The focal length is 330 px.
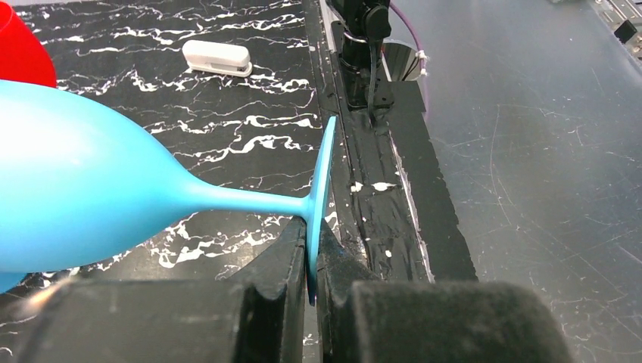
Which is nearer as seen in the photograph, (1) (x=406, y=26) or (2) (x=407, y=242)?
(2) (x=407, y=242)

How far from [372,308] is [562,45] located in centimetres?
72.3

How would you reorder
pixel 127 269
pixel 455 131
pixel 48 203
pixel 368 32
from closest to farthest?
pixel 48 203 → pixel 127 269 → pixel 368 32 → pixel 455 131

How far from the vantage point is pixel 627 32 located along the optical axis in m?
0.56

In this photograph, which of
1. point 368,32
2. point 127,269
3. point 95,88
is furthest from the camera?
point 95,88

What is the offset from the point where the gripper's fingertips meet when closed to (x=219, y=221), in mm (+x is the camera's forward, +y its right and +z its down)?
(256, -116, 28)

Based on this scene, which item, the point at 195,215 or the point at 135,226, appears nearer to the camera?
the point at 135,226

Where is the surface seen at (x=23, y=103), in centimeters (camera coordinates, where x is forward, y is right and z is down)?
(11.3, -10.2, -2.9)

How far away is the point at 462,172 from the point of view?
17.29 inches

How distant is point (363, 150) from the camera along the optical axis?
45.9 centimetres

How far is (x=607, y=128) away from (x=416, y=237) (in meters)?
0.35

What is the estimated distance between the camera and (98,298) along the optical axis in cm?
3.2

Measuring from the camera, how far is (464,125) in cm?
47.7

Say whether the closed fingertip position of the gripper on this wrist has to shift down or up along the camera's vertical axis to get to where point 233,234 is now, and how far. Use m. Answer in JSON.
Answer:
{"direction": "down", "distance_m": 0.042}

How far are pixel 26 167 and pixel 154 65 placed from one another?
502 millimetres

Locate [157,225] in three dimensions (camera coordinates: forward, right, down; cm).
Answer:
(13.3, -6.4, 1.7)

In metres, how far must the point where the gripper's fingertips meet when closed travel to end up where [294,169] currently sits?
0.30

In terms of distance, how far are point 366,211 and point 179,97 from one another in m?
0.33

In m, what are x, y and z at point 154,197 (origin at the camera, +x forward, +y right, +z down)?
(0.124, -0.061, 0.005)

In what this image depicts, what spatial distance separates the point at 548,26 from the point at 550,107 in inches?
7.92

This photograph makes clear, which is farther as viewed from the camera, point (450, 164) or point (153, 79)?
point (153, 79)

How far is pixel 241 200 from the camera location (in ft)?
0.44

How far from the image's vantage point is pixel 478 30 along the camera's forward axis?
57.9 centimetres

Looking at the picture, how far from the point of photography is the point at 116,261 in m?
0.38

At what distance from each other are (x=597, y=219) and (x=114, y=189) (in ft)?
1.71

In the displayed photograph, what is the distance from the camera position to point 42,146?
10.8cm

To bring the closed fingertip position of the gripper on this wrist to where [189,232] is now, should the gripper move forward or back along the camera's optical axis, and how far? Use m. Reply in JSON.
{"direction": "forward", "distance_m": 0.250}
